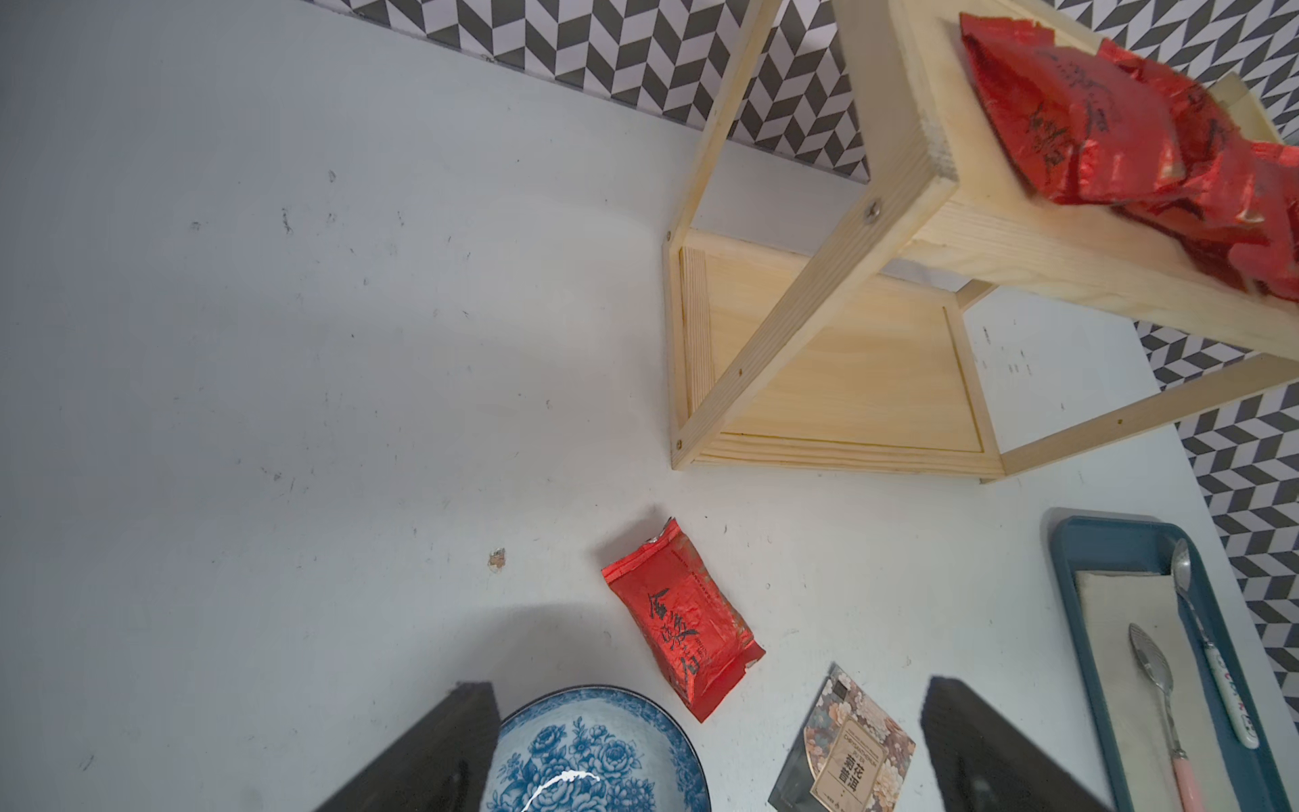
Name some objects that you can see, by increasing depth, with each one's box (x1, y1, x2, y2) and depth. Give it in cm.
- red foil packet: [960, 13, 1185, 204]; 15.9 cm
- blue floral plate: [482, 686, 710, 812]; 24.2 cm
- red foil packet: [602, 518, 765, 722]; 26.5 cm
- wooden shelf rack: [664, 0, 1299, 481]; 38.9 cm
- metal spoon: [1129, 623, 1205, 812]; 40.2 cm
- beige napkin: [1076, 571, 1239, 812]; 41.1 cm
- blue tray: [1050, 516, 1291, 812]; 43.1 cm

